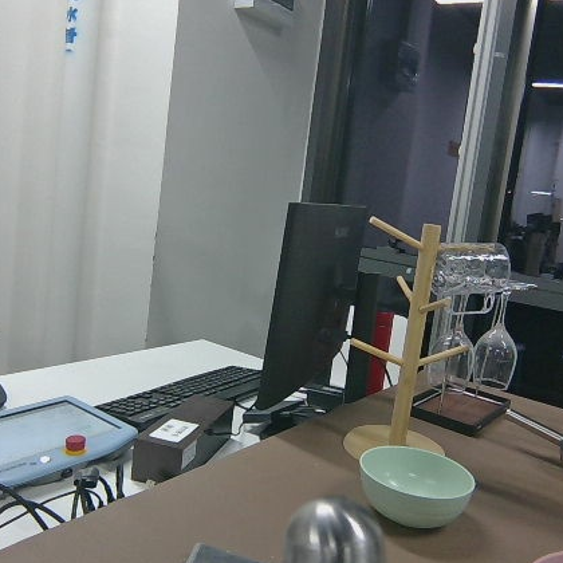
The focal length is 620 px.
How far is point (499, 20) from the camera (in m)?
1.305
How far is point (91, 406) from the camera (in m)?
1.125
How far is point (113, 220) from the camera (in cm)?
249.3
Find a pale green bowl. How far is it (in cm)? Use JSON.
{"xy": [396, 492], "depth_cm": 67.5}
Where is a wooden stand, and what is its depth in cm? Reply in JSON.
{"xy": [363, 437], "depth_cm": 94.8}
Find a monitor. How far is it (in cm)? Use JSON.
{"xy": [322, 243], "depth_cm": 105.7}
